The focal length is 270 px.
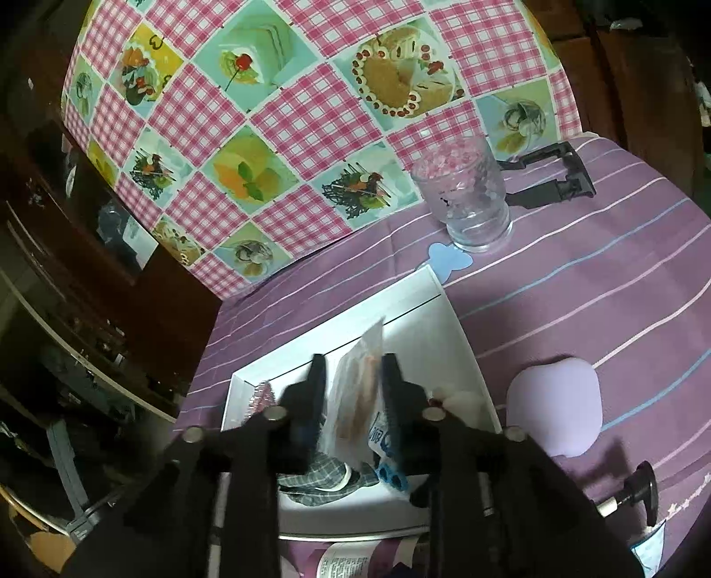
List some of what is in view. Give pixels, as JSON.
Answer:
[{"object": "white box", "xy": [462, 337]}, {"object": "clear plastic packet", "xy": [357, 391]}]

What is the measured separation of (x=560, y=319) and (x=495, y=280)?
74mm

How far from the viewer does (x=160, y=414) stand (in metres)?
1.543

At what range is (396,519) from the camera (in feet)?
0.453

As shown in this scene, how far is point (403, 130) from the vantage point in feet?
0.963

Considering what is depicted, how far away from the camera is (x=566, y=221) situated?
19.9 centimetres

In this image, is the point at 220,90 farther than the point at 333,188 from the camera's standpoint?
No

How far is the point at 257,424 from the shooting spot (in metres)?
0.075

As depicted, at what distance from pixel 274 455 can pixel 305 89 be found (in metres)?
0.334

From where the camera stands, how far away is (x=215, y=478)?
62mm

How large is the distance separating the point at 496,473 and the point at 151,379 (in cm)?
275.2

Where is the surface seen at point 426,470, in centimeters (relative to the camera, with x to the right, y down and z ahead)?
(2.3, 5.5, 7.0)

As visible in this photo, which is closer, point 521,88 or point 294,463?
point 294,463

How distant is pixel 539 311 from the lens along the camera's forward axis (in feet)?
0.574

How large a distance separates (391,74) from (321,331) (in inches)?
11.64

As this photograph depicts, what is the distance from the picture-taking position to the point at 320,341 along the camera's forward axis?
283 mm

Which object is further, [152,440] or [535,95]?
[152,440]

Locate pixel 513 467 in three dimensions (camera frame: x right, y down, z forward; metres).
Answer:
(0.044, 0.047, 0.053)
